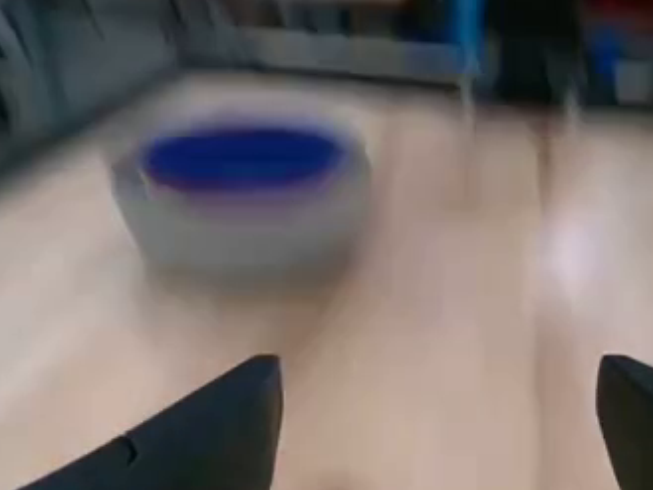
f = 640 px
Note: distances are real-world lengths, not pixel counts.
dist point (185, 167) to point (411, 66):
41.8 cm
distance from camera to point (185, 167):
42.1 cm
farther from lens, point (120, 298) or point (411, 66):
Point (411, 66)
point (608, 120) distance from viewpoint:
64.7 cm
point (572, 306) distance from viewpoint:
36.7 cm
